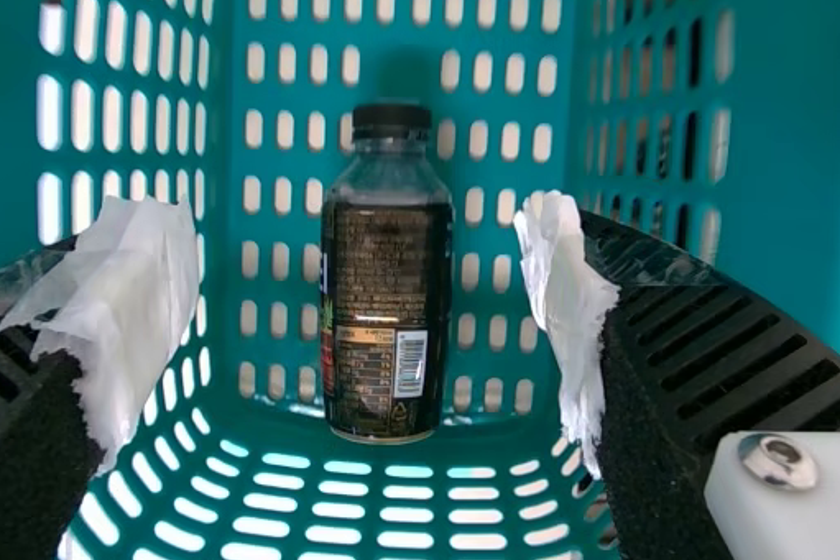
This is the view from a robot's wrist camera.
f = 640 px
what depth is the bottle at pixel [387, 309] at
Report lengths in inches. No need to be exact.
12 inches
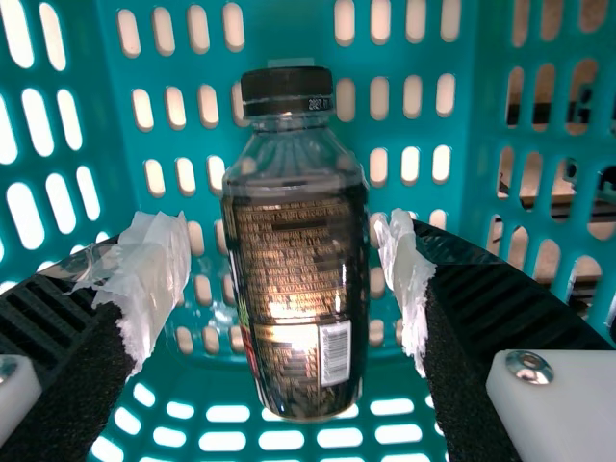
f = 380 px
what depth is the coffee bottle at pixel [300, 250] at
Report lengths in inches. No need to be exact.
6 inches
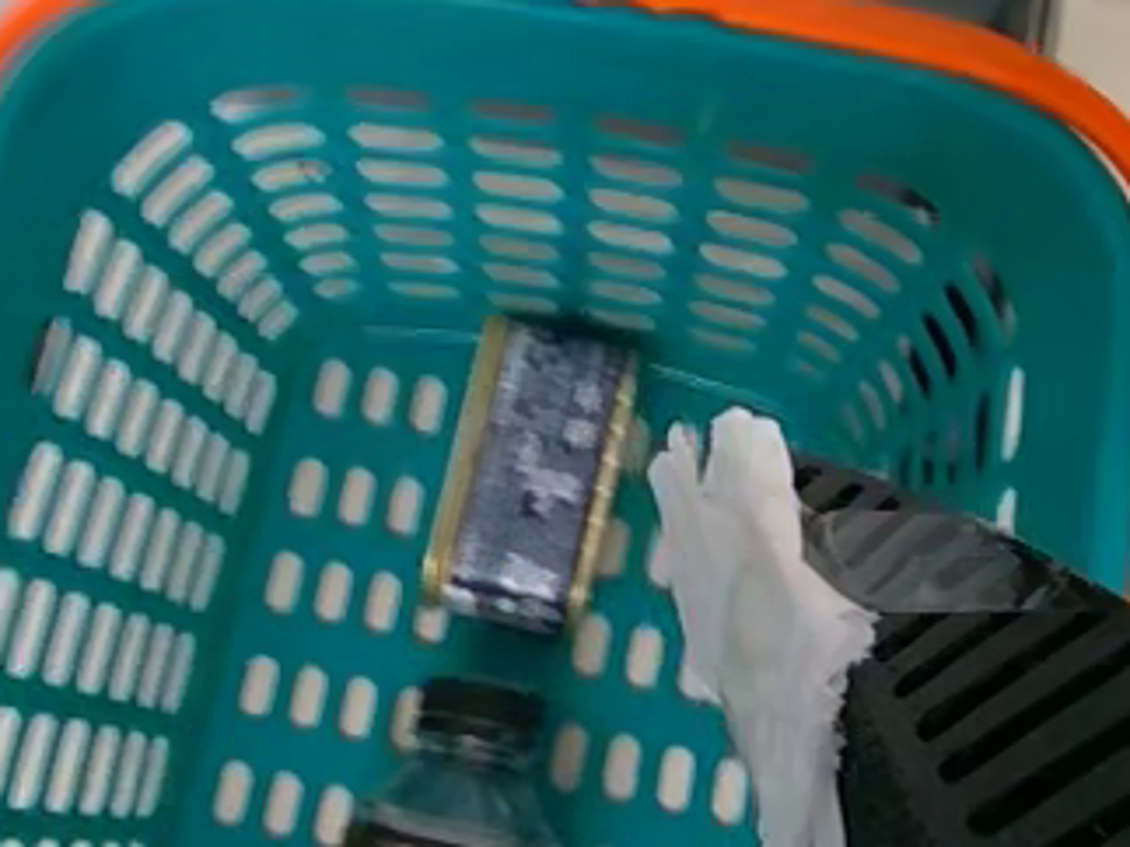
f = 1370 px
what depth is the can at pixel [540, 474] at
Report lengths in inches. No need to be exact.
17 inches
